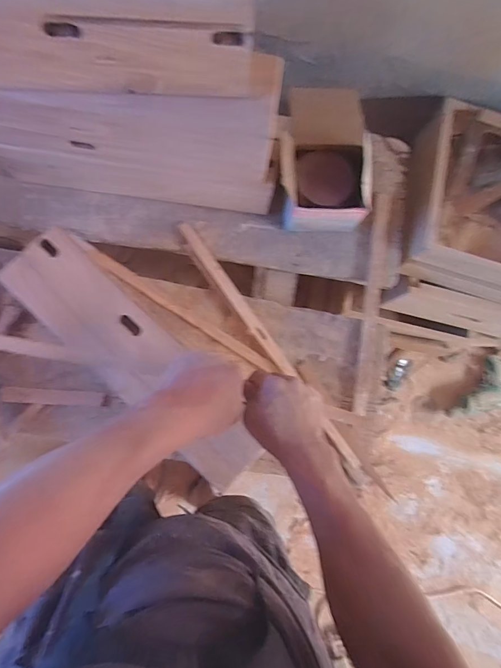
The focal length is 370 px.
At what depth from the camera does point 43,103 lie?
0.468m

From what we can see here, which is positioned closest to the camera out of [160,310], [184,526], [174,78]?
[174,78]

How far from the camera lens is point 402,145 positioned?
72.0 cm

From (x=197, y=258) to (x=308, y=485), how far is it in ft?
1.445

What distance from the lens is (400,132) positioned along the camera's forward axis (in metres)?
0.890

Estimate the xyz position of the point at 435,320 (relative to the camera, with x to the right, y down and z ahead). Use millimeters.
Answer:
(442, -31, 879)

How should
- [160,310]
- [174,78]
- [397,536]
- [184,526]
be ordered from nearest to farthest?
[174,78] → [184,526] → [160,310] → [397,536]

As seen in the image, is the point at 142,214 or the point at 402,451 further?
the point at 402,451

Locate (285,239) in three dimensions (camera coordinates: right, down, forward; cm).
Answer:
(6.6, -17.7, 69.1)

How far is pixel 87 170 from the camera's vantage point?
0.573m

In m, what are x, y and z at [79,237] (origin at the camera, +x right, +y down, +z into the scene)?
(-0.309, -0.175, 0.664)

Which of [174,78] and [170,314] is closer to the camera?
[174,78]

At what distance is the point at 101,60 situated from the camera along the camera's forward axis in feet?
1.324

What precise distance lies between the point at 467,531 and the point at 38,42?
169.4cm

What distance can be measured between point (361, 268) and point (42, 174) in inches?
23.20

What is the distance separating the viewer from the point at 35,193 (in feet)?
2.200

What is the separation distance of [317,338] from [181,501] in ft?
3.073

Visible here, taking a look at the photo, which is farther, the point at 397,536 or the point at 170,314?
the point at 397,536

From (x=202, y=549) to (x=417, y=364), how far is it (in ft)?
3.419

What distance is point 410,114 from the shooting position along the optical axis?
86.0cm

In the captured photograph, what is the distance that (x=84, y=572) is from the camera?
397 millimetres

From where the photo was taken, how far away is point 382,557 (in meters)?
0.352

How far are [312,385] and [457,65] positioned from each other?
64.8cm
